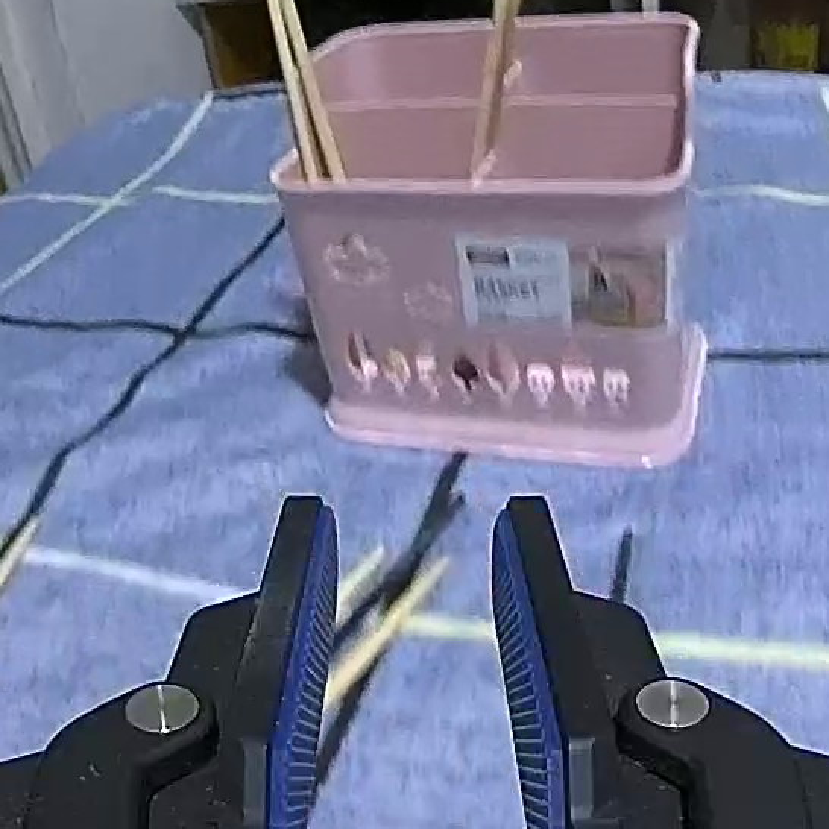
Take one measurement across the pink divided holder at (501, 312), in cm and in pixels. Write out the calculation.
Real size ≈ 13.7 cm
Edge pixels: (295, 250), (682, 239)
Size in pixels = √((682 - 295)² + (250 - 239)²) = 387 px
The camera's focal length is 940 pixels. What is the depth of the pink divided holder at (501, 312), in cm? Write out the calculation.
Distance = focal length × real size / size in pixels = 940 × 13.7 / 387 = 33.3 cm
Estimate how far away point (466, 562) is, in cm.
30.3
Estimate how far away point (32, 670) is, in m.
0.28
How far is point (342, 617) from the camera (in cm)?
29.1
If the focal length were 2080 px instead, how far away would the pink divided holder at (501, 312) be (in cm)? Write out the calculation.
Distance = focal length × real size / size in pixels = 2080 × 13.7 / 387 = 73.6 cm
